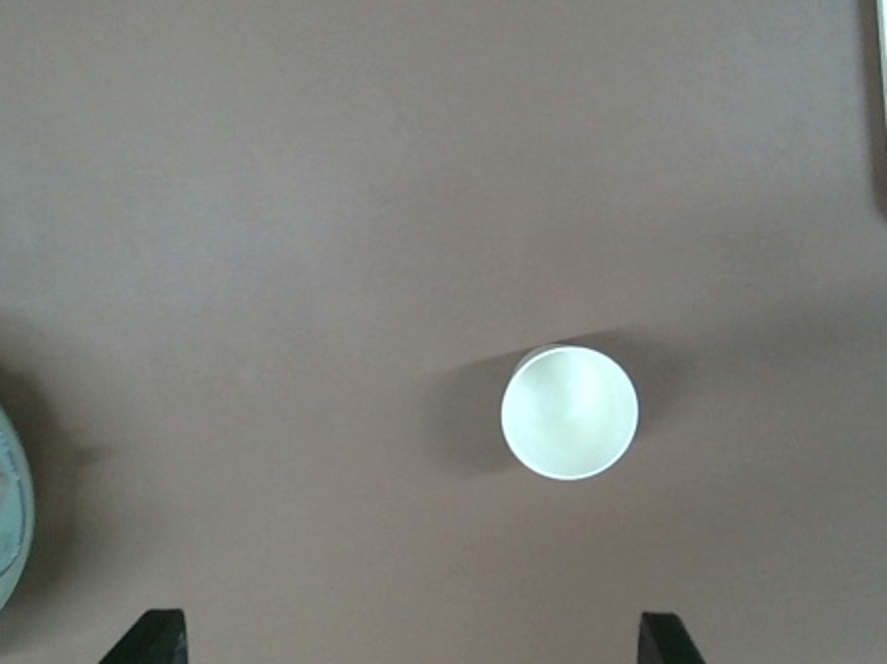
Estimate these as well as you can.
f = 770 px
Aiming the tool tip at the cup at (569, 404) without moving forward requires 8.2 centimeters to the right and 0.5 centimeters up.
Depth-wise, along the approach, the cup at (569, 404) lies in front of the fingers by 34.9 centimeters.
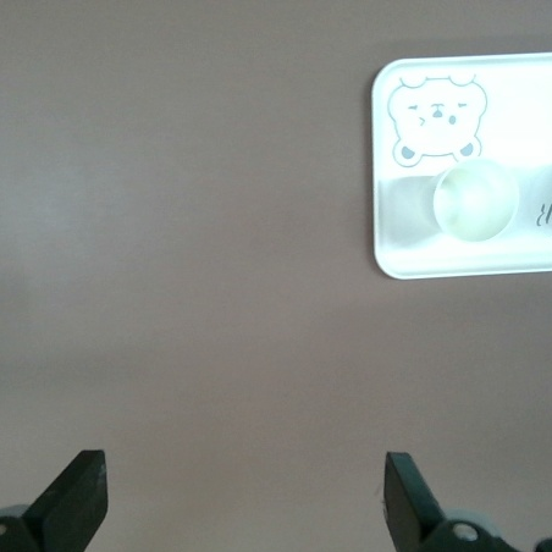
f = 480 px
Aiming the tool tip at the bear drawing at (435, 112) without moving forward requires 17.5 centimeters to the right and 22.4 centimeters up.
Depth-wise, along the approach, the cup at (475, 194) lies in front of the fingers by 35.1 centimeters.
